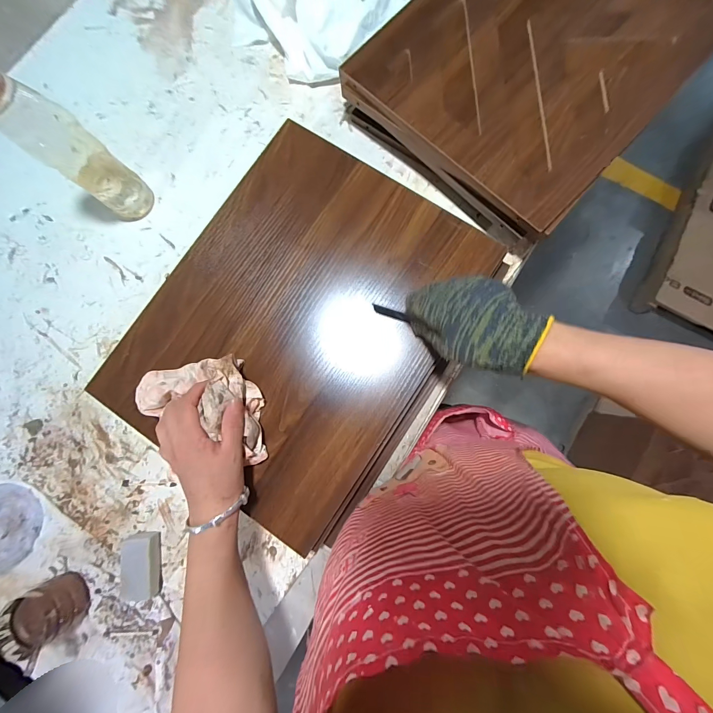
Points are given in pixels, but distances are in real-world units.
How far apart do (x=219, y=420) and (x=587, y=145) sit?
0.525 m

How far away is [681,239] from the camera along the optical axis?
1.262 meters

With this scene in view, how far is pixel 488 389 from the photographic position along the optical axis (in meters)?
1.305

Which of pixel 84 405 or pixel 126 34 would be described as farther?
pixel 126 34

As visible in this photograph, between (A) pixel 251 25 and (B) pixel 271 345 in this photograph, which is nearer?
(B) pixel 271 345

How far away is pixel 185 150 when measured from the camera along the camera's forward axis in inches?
18.44

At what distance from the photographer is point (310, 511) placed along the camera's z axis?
34.3 centimetres

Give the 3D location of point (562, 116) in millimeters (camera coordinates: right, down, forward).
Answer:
(251, -292, 372)

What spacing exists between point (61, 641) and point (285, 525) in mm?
352

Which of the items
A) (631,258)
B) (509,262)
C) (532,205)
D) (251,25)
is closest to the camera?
(532,205)

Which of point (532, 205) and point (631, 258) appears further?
point (631, 258)

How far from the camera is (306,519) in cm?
34.2

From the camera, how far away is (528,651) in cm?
12.4

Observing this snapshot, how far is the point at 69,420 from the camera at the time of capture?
1.385 ft

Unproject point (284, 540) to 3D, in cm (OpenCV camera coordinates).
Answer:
(-8.0, 20.5, 34.0)

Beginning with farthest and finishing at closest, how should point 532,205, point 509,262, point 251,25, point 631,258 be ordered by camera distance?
point 631,258 → point 251,25 → point 509,262 → point 532,205

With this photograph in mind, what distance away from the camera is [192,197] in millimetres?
453

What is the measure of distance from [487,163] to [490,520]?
385mm

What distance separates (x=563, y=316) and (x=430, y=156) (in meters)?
1.228

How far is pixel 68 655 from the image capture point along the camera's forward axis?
0.398m

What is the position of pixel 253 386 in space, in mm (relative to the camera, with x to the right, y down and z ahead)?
(-115, 34, 342)

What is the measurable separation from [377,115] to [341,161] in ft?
0.279

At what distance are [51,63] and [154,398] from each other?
613 millimetres
